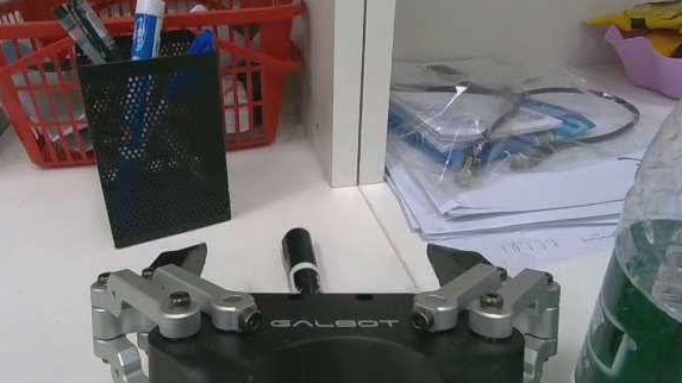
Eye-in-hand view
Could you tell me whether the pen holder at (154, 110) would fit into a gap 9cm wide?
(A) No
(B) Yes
B
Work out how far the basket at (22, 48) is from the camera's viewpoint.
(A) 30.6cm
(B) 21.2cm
A
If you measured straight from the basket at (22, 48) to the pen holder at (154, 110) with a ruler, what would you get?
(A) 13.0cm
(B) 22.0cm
A
